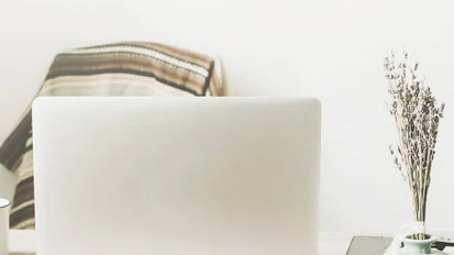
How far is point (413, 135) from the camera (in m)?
1.638
